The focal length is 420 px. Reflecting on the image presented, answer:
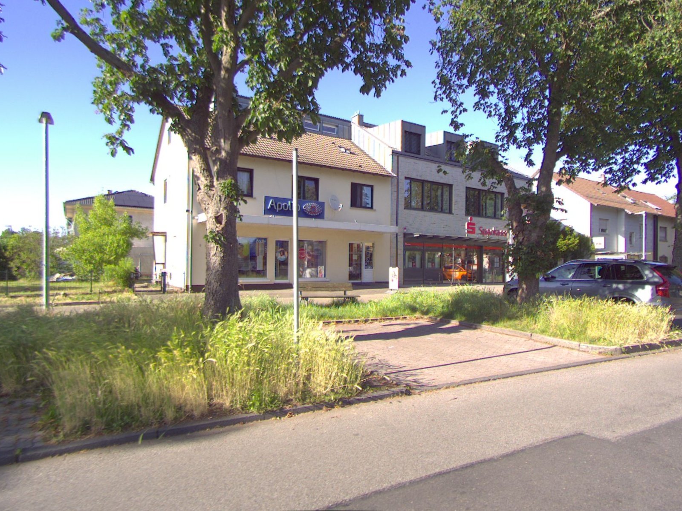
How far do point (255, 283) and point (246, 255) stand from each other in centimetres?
136

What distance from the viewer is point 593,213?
37.0 metres

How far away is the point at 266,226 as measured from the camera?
20016 mm

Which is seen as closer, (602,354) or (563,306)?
(602,354)

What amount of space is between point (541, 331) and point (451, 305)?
3038 millimetres

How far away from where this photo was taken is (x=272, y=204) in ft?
61.3

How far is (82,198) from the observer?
33840mm

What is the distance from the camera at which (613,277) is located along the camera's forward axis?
11104 millimetres

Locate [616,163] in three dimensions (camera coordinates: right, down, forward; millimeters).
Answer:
(11423, -3678, 17659)

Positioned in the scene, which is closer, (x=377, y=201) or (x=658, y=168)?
(x=658, y=168)

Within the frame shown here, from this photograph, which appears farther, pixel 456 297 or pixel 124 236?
pixel 124 236

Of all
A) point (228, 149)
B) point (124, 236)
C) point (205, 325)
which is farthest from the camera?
point (124, 236)

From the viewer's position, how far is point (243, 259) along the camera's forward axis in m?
20.0

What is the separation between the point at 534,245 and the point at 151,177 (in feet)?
73.5

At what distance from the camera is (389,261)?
24.2 meters

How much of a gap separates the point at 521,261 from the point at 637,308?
8.63 feet

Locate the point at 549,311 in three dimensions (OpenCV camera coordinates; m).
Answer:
(4.53, 1.17, 9.18)

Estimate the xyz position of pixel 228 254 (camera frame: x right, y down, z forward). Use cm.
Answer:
(-190, -3, 705)

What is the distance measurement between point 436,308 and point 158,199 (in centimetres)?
1763

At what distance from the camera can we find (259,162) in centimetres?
1987

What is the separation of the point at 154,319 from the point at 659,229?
53080mm

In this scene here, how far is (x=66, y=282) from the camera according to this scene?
19.2 m

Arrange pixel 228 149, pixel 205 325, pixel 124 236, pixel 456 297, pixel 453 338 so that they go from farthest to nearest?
pixel 124 236, pixel 456 297, pixel 453 338, pixel 228 149, pixel 205 325
